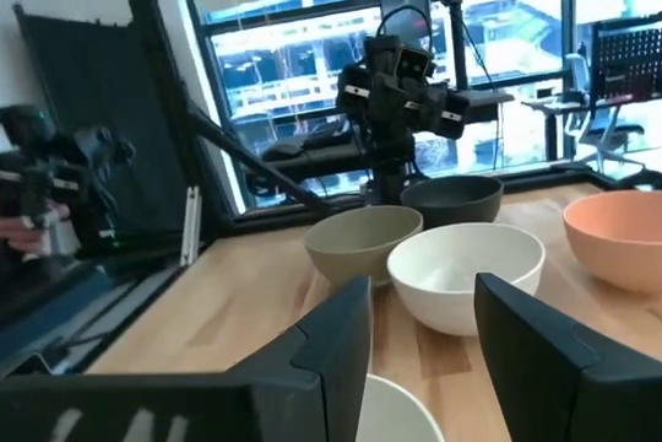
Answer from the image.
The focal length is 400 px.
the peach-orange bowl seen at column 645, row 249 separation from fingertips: 329mm.
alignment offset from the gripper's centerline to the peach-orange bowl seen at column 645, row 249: Right 219mm; down 92mm.
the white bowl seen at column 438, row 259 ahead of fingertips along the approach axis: 307mm.
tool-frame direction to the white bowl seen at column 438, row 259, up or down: Down.
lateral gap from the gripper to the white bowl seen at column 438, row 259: Right 43mm.
